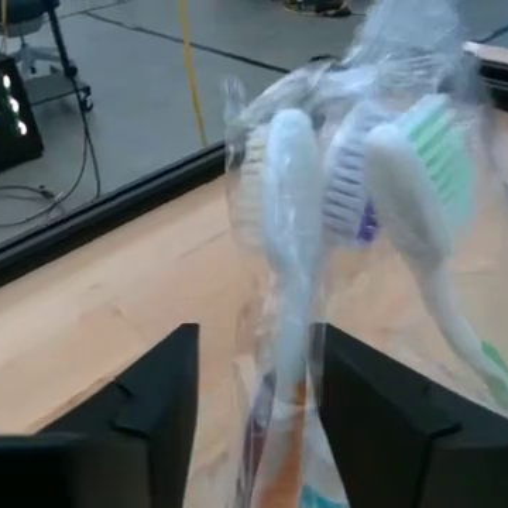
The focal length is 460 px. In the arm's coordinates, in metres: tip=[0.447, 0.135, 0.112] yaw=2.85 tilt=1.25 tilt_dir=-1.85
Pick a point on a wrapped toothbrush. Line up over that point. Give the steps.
Wrapped toothbrush: pixel (284, 284)
Going straight down, the gripper lands: below the image
Gap right in the image ≈ 0.007 m
Gap up in the image ≈ 0.003 m
Image right, in the arm's axes = (cos(yaw), sin(yaw)) = (cos(2.85), sin(2.85)) = (-0.958, 0.287)
Image up, in the arm's axes = (-sin(yaw), cos(yaw)) = (-0.287, -0.958)
Move = gap right * image right + gap up * image up = 0.007 * (-0.958, 0.287) + 0.003 * (-0.287, -0.958) = (-0.008, -0.001) m
Target = tip + move = (0.447, 0.135) + (-0.008, -0.001) = (0.439, 0.134) m
Length of the move = sqrt((-0.008)^2 + (-0.001)^2) = 0.008 m
Lined up to begin with (within 0.02 m)? 0.008 < 0.02, so yes
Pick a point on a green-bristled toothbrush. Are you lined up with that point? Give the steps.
Green-bristled toothbrush: pixel (418, 185)
Going straight down, the gripper lands: below the image
Gap right in the image ≈ 0.038 m
Gap up in the image ≈ 0.016 m
Image right, in the arm's axes = (cos(yaw), sin(yaw)) = (cos(2.85), sin(2.85)) = (-0.958, 0.287)
Image up, in the arm's axes = (-sin(yaw), cos(yaw)) = (-0.287, -0.958)
Move = gap right * image right + gap up * image up = 0.038 * (-0.958, 0.287) + 0.016 * (-0.287, -0.958) = (-0.041, -0.004) m
Target = tip + move = (0.447, 0.135) + (-0.041, -0.004) = (0.406, 0.131) m
Length of the move = sqrt((-0.041)^2 + (-0.004)^2) = 0.041 m
Lined up (within 0.02 m)? 0.041 >= 0.02, so no
